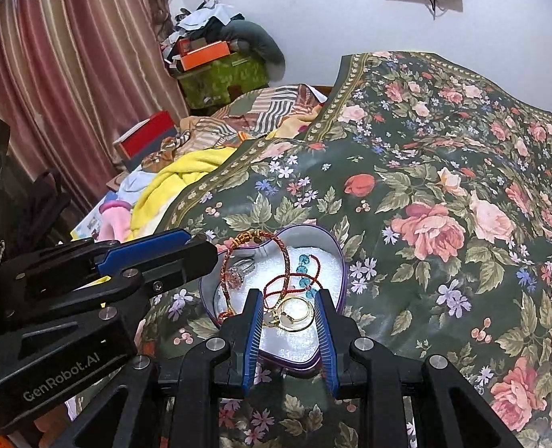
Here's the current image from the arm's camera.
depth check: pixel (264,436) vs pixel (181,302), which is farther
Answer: I'd go with pixel (181,302).
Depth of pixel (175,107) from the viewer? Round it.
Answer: Estimated at 148 centimetres.
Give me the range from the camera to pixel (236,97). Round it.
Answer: I'd say 111 centimetres.
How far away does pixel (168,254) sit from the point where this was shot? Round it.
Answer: Approximately 11 centimetres.
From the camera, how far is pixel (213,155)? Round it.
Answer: Its depth is about 43 centimetres.
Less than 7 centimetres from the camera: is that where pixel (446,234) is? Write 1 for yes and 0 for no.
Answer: 0
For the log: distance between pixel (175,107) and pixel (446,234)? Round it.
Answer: 177 centimetres or so.
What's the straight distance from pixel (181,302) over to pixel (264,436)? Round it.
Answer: My estimate is 12 centimetres.
